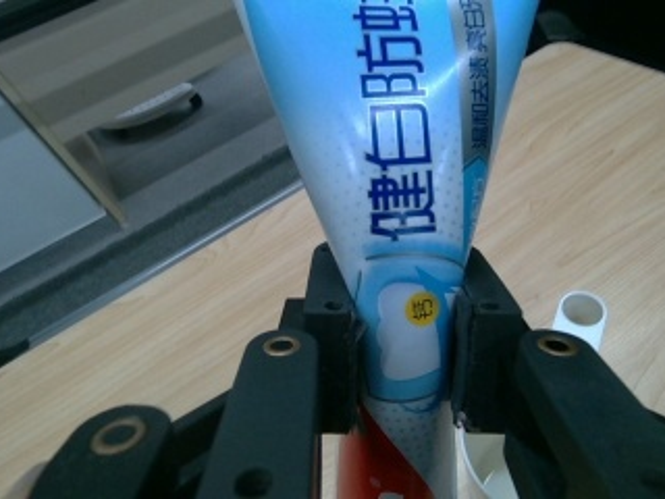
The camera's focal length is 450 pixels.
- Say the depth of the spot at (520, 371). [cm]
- It's 7.0 cm away.
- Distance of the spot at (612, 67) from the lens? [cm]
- Estimated at 49.5 cm.
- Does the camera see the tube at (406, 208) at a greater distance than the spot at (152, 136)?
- No
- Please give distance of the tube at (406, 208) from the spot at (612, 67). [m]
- Close to 0.549 m.
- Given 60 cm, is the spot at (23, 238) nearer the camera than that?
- No
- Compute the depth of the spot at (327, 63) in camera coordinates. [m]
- It's 0.078 m away.
